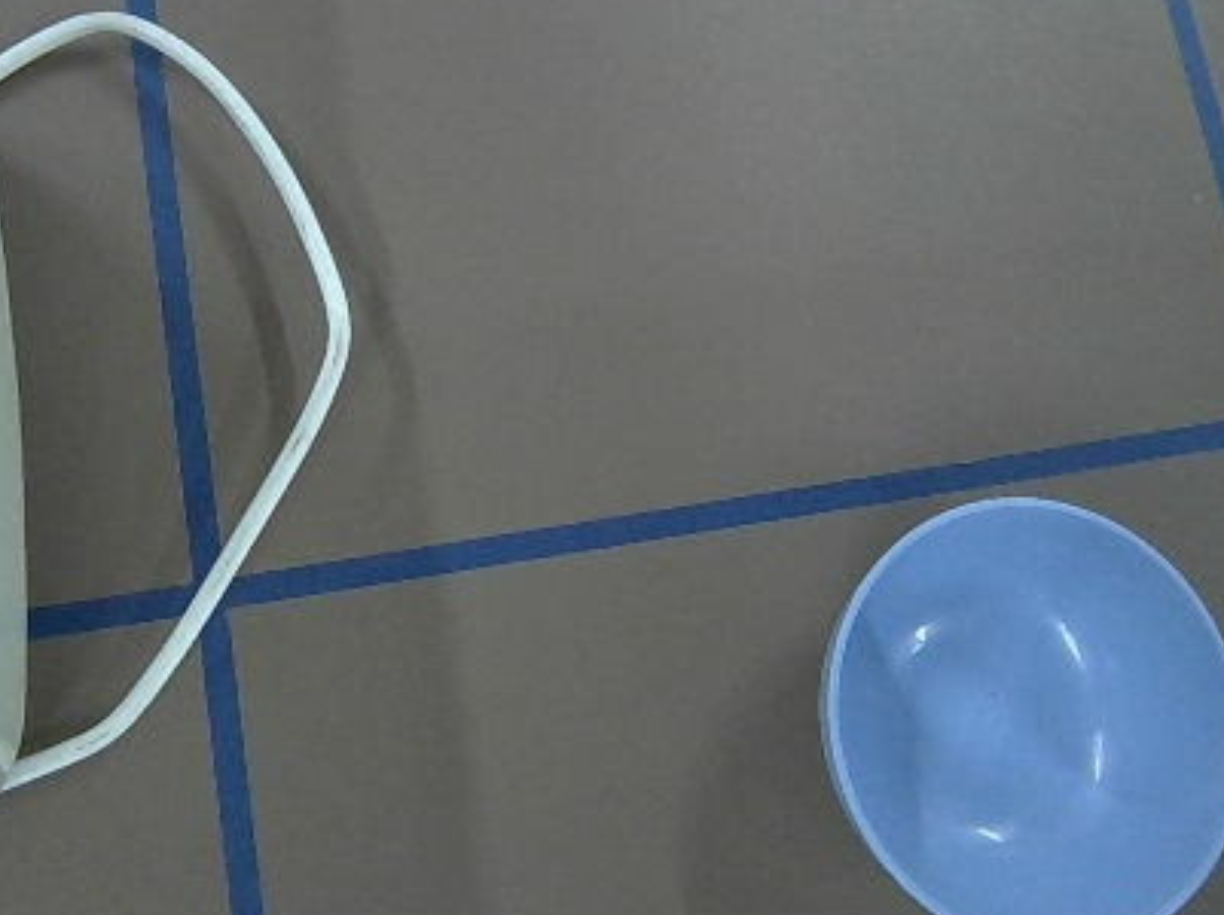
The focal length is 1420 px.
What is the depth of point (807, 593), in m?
0.49
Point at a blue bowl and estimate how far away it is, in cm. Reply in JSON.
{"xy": [1030, 678], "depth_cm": 49.0}
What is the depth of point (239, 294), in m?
0.49
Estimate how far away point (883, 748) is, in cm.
47.9
